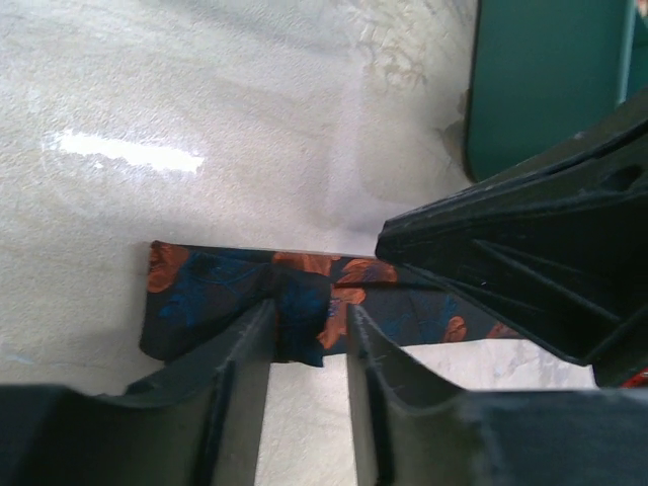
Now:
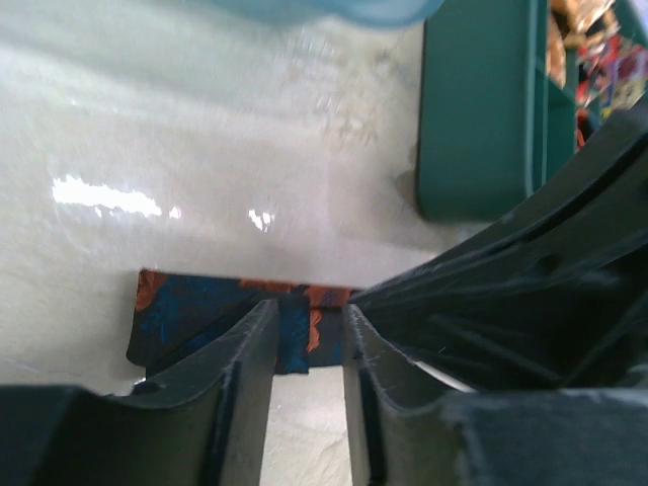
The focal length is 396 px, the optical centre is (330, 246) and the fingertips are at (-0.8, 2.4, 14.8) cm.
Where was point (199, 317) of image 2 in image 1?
[227, 299]
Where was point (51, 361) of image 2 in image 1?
[47, 350]
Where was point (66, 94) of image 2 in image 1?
[48, 7]
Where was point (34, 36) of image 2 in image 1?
out of view
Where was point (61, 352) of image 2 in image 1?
[58, 339]
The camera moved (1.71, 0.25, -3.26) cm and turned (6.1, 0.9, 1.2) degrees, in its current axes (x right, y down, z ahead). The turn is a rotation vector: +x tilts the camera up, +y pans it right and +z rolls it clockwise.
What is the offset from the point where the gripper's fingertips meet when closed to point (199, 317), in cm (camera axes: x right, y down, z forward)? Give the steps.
In image 1: (227, 299)
Lens distortion: small
Corrected for the turn = (227, 299) rotated by (-6.1, -0.9, -1.2) degrees = (220, 345)
Shift in y = 345 − 317 = 28 px
Pixels from centre = 345 − 246 = 99 px
Depth = (focal length × move down − pixels from centre × move ahead) ÷ shift = (396 × 0.25 − 99 × (-3.26)) ÷ 28 = (99 − (-322.74)) ÷ 28 = 421.74 ÷ 28 = 15.1 cm
Right of the camera = (x − centre x) × depth ÷ focal length = (199 − 330) × 15.1 ÷ 396 = -5.0 cm
Down from the camera = (y − centre y) × depth ÷ focal length = (317 − 246) × 15.1 ÷ 396 = 2.7 cm
From the fingertips = (right, down, depth) − fingertips = (-5.0, 2.7, 15.1) − (-0.8, 2.4, 14.8) = (-4.2, 0.3, 0.3) cm
Would the fingertips close on that exact spot? maybe
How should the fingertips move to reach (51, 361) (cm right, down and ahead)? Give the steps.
In image 1: (47, 350)
Lens distortion: small
Corrected for the turn = (47, 350) rotated by (-6.1, -0.9, -1.2) degrees = (30, 404)
Shift in y = 404 − 361 = 43 px
Pixels from centre = 404 − 246 = 158 px
Depth = (focal length × move down − pixels from centre × move ahead) ÷ shift = (396 × 0.25 − 158 × (-3.26)) ÷ 43 = (99 − (-515.08)) ÷ 43 = 614.08 ÷ 43 = 14.3 cm
Right of the camera = (x − centre x) × depth ÷ focal length = (51 − 330) × 14.3 ÷ 396 = -10.1 cm
Down from the camera = (y − centre y) × depth ÷ focal length = (361 − 246) × 14.3 ÷ 396 = 4.2 cm
From the fingertips = (right, down, depth) − fingertips = (-10.1, 4.2, 14.3) − (-0.8, 2.4, 14.8) = (-9.3, 1.8, -0.5) cm
Would the fingertips close on that exact spot? no
